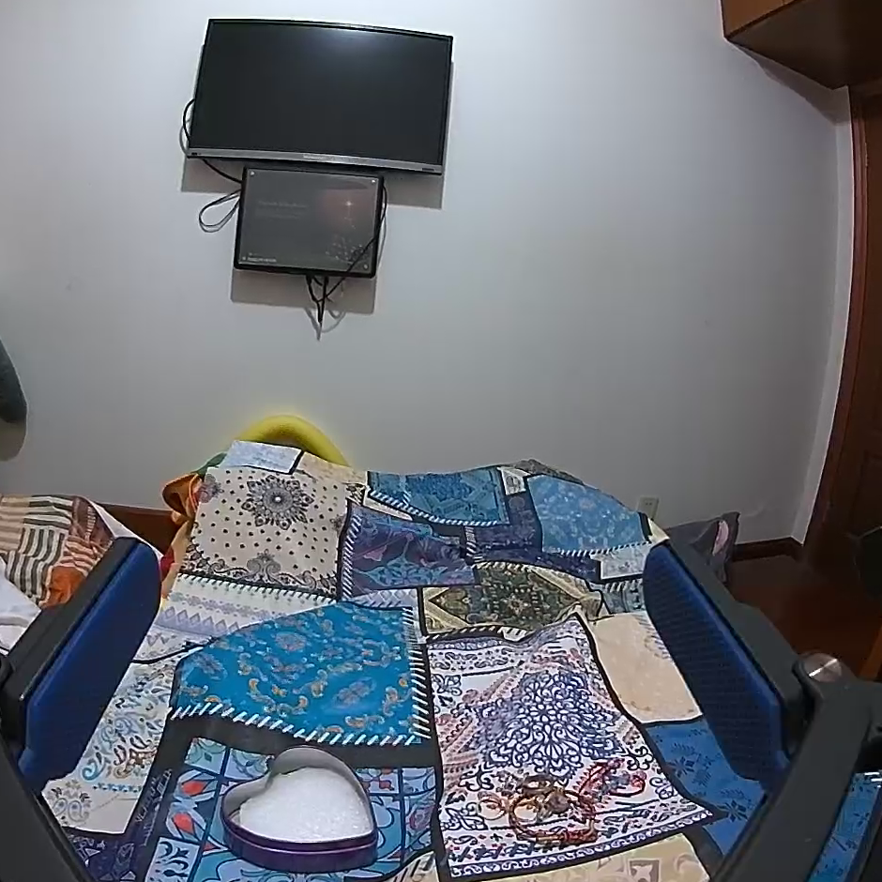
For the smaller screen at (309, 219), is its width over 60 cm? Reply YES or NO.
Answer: NO
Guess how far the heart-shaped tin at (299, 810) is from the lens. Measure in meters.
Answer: roughly 0.298 m
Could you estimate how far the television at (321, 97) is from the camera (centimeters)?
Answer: roughly 149.5 cm
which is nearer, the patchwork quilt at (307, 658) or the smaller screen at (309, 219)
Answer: the patchwork quilt
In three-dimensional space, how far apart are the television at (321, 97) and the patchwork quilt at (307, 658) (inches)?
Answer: roughly 57.8 in
